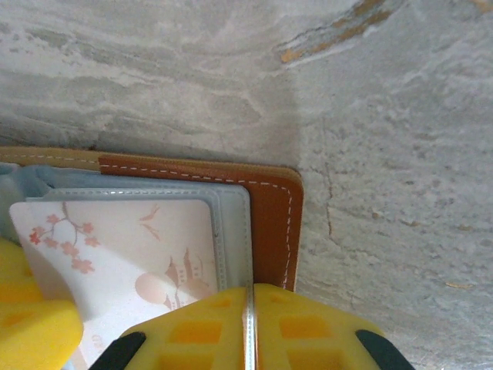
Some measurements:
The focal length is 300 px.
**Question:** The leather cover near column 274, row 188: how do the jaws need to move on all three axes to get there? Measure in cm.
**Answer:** Right: 0.6 cm / up: 4.0 cm / back: 0.3 cm.

